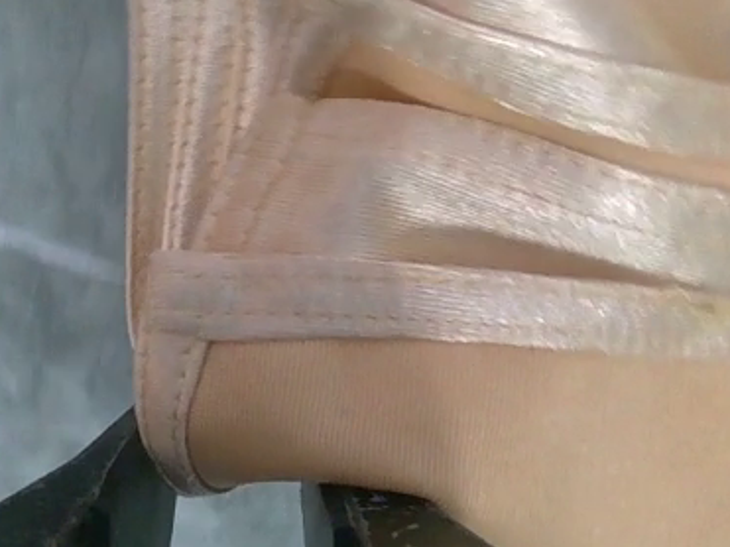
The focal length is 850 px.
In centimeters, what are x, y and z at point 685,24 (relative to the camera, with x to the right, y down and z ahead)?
(4.0, -3.1, 11.2)

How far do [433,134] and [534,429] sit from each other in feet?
0.150

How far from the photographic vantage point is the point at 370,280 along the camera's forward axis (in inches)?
4.39

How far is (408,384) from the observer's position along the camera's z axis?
118 millimetres

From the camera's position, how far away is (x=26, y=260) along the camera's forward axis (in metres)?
0.133

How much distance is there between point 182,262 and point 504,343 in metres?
0.046

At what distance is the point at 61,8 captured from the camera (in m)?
0.113

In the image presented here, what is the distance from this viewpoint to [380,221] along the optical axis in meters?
0.111

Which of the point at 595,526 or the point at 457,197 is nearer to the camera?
the point at 457,197

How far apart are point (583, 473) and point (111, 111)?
0.088 meters

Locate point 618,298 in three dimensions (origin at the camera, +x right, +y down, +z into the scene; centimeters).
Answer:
(3.5, 0.4, 12.2)

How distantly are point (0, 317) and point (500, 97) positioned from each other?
88 mm

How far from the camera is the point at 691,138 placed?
0.118 m

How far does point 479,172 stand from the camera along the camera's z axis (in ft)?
0.370

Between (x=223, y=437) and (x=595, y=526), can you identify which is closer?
(x=223, y=437)

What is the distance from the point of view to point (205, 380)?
110mm

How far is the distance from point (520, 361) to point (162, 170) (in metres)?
0.056

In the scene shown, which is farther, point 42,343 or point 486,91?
point 42,343

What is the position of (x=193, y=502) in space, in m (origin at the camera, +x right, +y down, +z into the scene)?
(-0.033, 0.045, 0.161)

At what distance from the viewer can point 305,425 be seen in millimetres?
114
